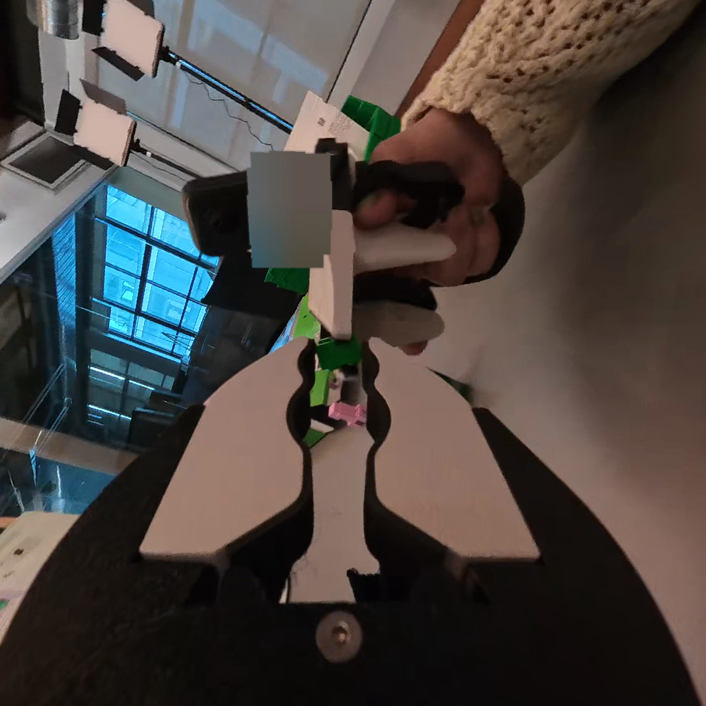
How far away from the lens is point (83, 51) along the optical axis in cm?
341.2

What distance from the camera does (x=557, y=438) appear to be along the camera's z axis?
0.680ft

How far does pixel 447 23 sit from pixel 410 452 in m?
0.803

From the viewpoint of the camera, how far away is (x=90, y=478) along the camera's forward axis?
11.066 ft

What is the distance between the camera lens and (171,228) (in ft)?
14.977

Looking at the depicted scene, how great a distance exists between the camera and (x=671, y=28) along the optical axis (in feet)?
0.736

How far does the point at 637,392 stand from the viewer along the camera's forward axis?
0.182m

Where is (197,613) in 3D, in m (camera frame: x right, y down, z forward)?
(-0.021, 0.035, 0.049)

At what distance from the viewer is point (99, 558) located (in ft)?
0.191

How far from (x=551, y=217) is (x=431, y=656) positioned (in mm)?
302

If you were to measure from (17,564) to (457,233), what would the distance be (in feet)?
1.841

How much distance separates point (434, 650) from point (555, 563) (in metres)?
0.027

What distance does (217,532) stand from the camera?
0.063 metres

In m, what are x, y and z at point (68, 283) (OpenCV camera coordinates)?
(-3.351, -0.793, 4.364)

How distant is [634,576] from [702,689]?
0.389 feet

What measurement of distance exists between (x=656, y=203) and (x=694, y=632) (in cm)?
19.7

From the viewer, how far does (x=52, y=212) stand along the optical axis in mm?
3127

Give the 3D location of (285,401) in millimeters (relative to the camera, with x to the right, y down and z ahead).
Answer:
(-17, 13, 95)
